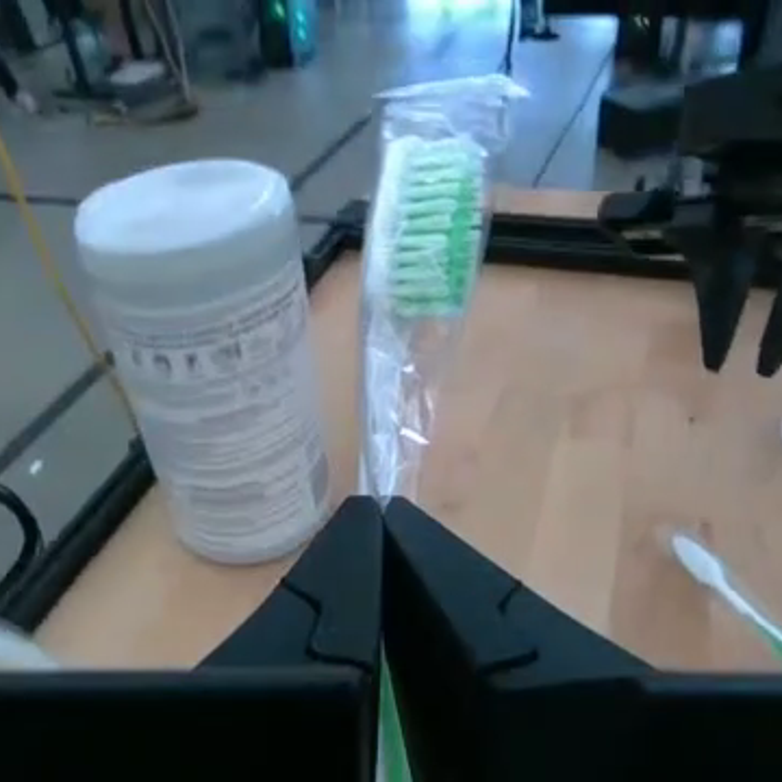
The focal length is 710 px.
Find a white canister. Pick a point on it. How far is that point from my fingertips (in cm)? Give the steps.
Where the fingertips would meet: pixel (372, 520), depth ≈ 11.0 cm
White canister: pixel (183, 229), depth ≈ 30.2 cm
Ahead = object depth - fingertip depth = 30.2 - 11.0 = 19.2 cm
Right of the fingertips ≈ -6.3 cm
Down from the fingertips ≈ -9.2 cm
Straight-line distance = √(ahead² + right² + down²) = √(19.2² + (-6.3)² + (-9.2)²) = 22.2 cm
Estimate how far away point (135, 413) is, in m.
0.37
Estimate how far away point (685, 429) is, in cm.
46.7
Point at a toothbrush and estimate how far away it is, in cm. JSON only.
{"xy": [700, 561], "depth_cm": 37.4}
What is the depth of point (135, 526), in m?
0.46
